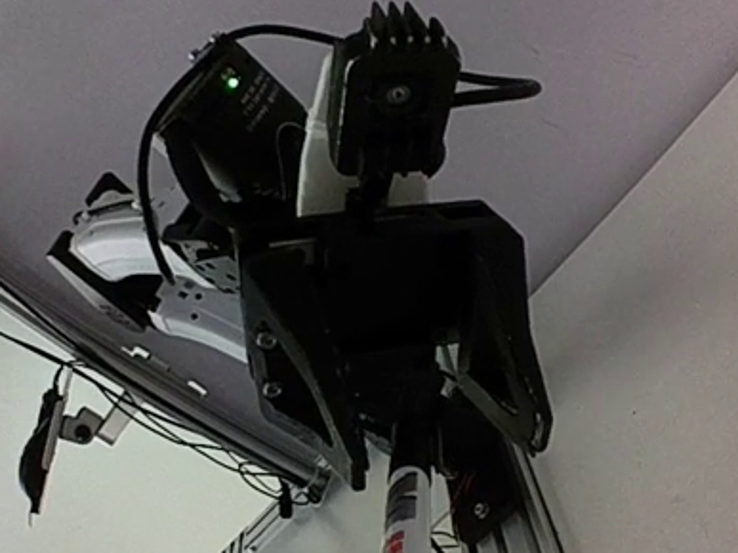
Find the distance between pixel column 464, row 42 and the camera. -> The camera is 63.1 centimetres from pixel column 464, row 42.
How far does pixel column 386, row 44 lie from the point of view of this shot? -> Pixel column 386, row 44 sits about 17.7 centimetres away.
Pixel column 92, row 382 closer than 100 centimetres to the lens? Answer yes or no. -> yes
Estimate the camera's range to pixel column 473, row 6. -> 61.5 centimetres from the camera.
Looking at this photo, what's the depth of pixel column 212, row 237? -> Approximately 35.2 centimetres.
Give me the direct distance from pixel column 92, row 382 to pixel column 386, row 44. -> approx 73.4 centimetres
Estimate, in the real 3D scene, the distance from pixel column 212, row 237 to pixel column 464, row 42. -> It's about 39.5 centimetres.
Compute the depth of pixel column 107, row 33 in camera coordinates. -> Pixel column 107, row 33 sits about 60.3 centimetres away.
